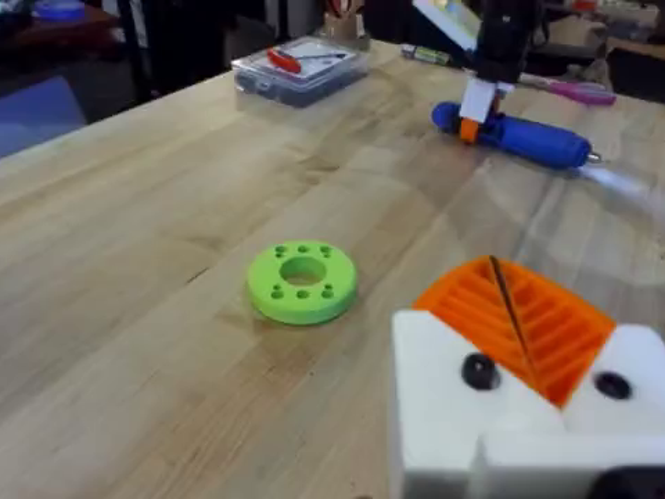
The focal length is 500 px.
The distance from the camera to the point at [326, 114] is 716 millimeters.
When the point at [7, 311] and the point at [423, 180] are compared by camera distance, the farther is the point at [423, 180].
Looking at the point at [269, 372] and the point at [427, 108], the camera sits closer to the point at [269, 372].
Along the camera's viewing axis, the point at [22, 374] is 353 millimeters out.
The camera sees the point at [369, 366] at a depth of 360 millimeters.
